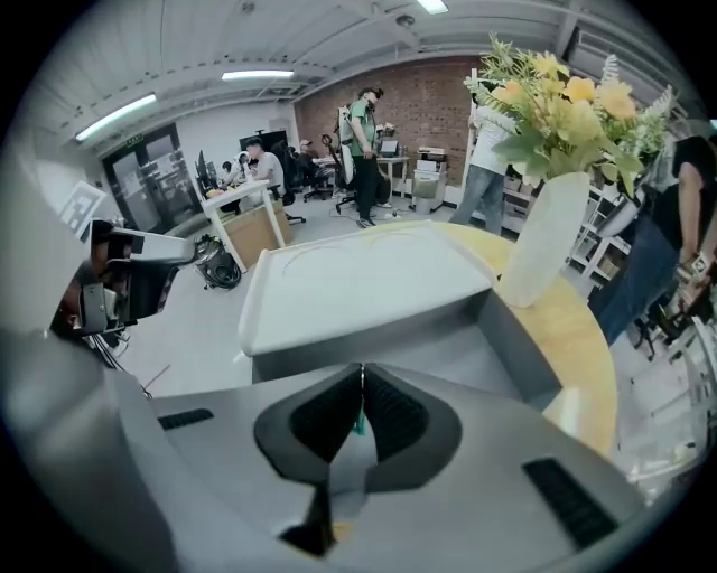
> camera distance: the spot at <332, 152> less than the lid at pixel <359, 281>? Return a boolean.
False
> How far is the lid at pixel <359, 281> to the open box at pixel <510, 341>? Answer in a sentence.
The distance is about 0.17 meters.
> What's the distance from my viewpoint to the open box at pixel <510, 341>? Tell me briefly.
About 0.14 meters from the camera.
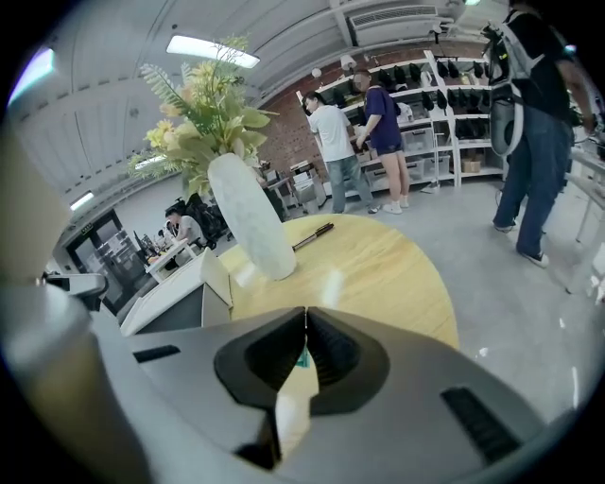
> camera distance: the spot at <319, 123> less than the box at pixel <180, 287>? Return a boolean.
False
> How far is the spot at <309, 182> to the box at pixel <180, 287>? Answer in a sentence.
The distance is about 2.61 meters.
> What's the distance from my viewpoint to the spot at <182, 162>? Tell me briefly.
About 0.15 meters from the camera.
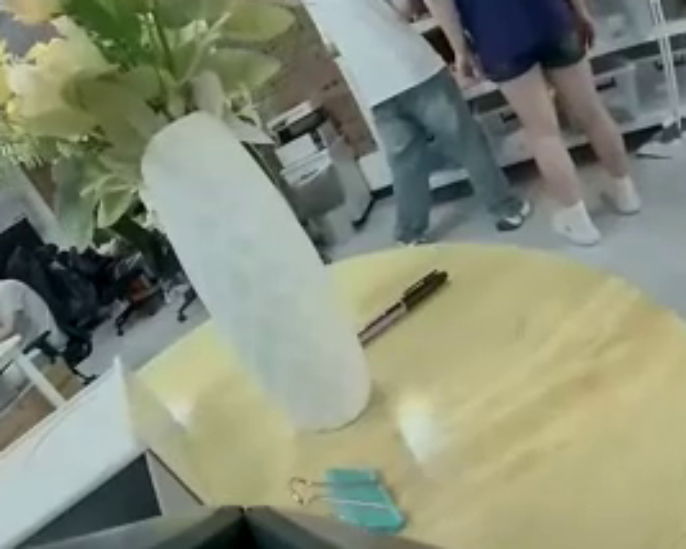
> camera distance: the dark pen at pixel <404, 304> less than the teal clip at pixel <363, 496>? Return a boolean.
False
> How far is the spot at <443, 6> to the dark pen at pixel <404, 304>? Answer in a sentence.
The distance is about 1.35 meters.
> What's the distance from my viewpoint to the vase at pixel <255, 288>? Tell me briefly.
About 0.19 meters from the camera.
